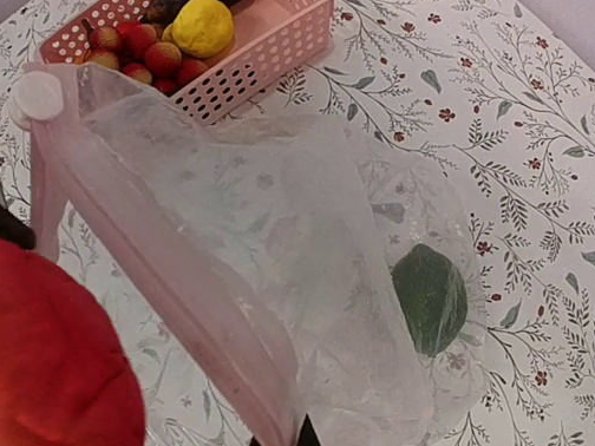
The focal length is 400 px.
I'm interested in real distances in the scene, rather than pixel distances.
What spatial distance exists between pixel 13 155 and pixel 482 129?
0.561m

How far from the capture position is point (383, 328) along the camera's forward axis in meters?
0.296

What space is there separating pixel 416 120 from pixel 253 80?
0.560 ft

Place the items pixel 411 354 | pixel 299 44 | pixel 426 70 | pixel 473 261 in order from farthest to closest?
pixel 426 70 → pixel 299 44 → pixel 473 261 → pixel 411 354

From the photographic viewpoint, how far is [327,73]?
0.415m

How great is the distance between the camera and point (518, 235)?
34.9 centimetres

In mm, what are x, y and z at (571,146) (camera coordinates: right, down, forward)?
(305, -82, 369)

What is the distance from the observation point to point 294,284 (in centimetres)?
29.4

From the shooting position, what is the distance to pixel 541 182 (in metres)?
0.361

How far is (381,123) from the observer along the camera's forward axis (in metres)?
0.393

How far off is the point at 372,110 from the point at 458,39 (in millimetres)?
155

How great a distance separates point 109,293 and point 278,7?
0.381 metres

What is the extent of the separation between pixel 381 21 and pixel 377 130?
0.154 metres

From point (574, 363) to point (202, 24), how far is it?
1.660ft

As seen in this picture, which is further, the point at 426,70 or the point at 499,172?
the point at 426,70

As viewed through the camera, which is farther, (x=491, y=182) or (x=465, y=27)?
(x=465, y=27)

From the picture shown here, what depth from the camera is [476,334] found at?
0.327 metres

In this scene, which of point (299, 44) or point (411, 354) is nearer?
point (411, 354)

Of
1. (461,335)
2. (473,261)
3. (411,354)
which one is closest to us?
(411,354)

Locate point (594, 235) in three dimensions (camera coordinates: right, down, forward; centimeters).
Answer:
(30.9, 1.4, 34.1)

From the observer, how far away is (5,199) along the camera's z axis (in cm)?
40.8

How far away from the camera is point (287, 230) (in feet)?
1.006

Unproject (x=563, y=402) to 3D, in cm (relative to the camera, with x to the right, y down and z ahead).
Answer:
(25.4, 17.1, 29.9)
